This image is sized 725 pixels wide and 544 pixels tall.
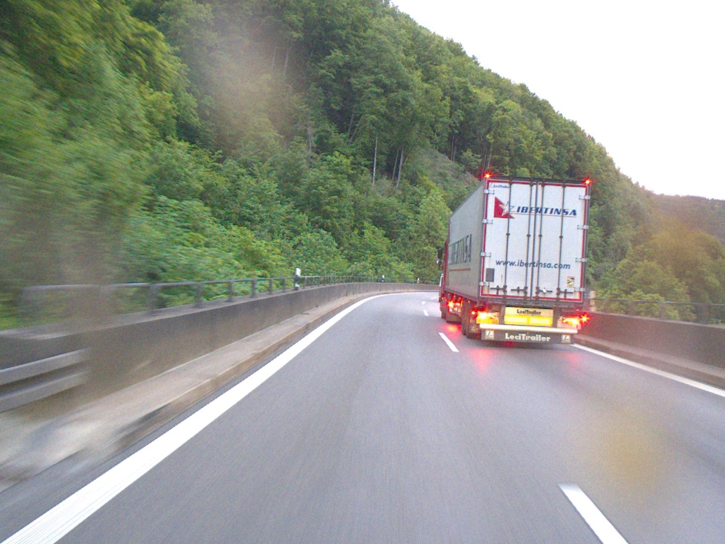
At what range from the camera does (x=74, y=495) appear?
5.75 metres

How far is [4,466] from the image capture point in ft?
21.4

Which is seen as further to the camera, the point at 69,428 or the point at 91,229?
the point at 91,229

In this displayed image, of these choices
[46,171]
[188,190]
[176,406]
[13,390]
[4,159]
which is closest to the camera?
[13,390]

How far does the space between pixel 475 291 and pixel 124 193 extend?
28.0 feet

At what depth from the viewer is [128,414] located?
7.99 metres

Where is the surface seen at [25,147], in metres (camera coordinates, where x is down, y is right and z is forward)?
(-2.05, -5.80, 14.52)

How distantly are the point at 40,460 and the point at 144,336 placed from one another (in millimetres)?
3252

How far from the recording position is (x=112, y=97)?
3195 cm

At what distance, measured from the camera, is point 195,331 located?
40.7ft

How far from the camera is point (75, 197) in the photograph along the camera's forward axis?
1585 centimetres

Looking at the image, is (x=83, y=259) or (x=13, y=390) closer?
(x=13, y=390)

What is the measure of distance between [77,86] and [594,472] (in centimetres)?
3456

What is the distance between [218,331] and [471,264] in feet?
32.4

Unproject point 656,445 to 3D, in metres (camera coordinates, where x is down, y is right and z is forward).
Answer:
(1.62, 2.88, 7.81)

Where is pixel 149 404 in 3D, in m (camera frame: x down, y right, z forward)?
(1.30, -2.18, 8.54)

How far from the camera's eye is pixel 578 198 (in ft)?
60.5

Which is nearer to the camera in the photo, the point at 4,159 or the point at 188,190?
the point at 4,159

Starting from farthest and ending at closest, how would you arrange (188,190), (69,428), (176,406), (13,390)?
(188,190)
(176,406)
(69,428)
(13,390)

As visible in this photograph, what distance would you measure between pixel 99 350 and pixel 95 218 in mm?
8679

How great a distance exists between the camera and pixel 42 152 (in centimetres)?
1563

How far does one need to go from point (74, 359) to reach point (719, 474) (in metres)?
5.68

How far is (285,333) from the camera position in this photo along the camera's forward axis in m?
18.6
